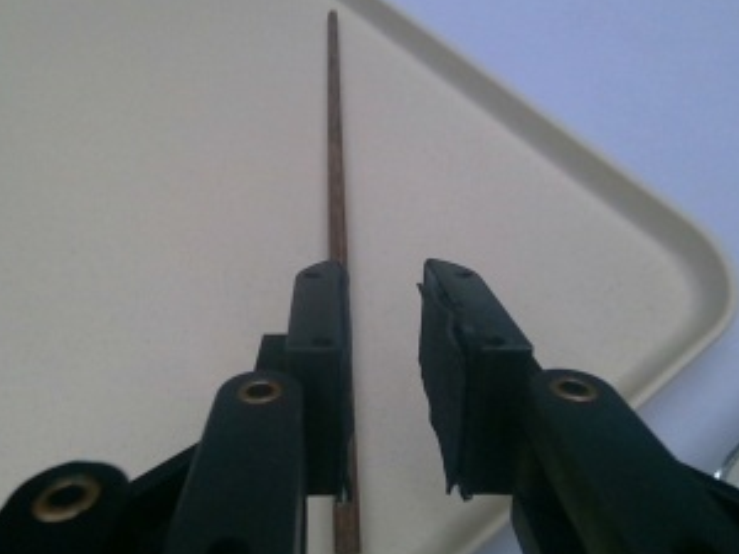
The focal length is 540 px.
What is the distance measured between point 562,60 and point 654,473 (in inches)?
9.98

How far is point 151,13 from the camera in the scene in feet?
0.918

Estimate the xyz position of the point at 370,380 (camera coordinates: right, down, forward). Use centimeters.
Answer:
(0.0, 3.2, 16.9)

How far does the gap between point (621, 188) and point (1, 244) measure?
0.234 metres

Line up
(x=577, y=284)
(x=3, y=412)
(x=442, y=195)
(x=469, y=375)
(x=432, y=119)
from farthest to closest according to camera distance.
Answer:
(x=432, y=119) → (x=442, y=195) → (x=577, y=284) → (x=3, y=412) → (x=469, y=375)

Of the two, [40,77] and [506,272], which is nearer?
[506,272]

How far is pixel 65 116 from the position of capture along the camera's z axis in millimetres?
233

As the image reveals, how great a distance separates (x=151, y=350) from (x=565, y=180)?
168 mm

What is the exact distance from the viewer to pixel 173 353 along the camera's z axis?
0.171 meters

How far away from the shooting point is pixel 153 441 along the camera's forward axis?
0.155 metres

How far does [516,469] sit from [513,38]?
25.6 centimetres

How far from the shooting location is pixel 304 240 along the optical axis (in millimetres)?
198

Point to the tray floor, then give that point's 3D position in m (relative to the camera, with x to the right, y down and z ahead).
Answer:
(62, 222), at (-0.119, -0.021, 0.199)

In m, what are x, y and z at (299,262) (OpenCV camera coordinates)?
(-0.026, -0.005, 0.193)

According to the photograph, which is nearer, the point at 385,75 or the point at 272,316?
the point at 272,316

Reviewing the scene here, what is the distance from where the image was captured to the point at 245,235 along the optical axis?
19.8cm

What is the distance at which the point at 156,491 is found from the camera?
0.199 ft

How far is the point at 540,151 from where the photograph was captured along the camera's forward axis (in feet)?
0.734
